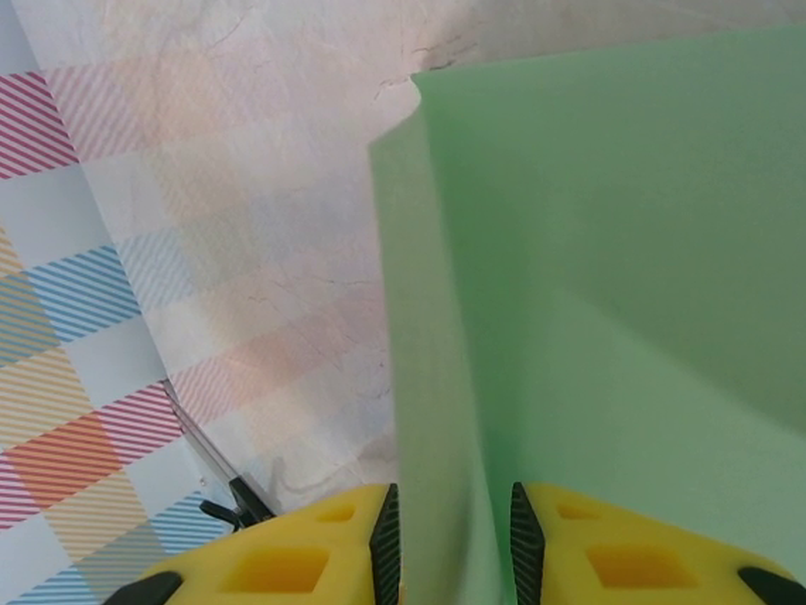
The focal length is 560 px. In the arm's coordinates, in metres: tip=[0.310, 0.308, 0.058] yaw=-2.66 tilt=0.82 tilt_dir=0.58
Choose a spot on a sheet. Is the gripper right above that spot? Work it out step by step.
Sheet: at (663, 273)
Going straight down, the gripper lands at: (613, 385)
Error right in the image ≈ 0.007 m
Error up in the image ≈ 0.030 m
Image right, in the arm's axes = (cos(yaw), sin(yaw)) = (cos(-2.66), sin(-2.66)) = (-0.886, -0.463)
Image up, in the arm's axes = (-sin(yaw), cos(yaw)) = (0.463, -0.886)
Move = error right × image right + error up × image up = 0.007 × (-0.886, -0.463) + 0.030 × (0.463, -0.886) = (0.008, -0.030) m
Target = tip + move = (0.310, 0.308) + (0.008, -0.030) = (0.318, 0.278) m
Length of the move = √(0.008² + (-0.030)²) = 0.031 m
Lined up (within 0.02 m)? 0.031 ≥ 0.02, so no
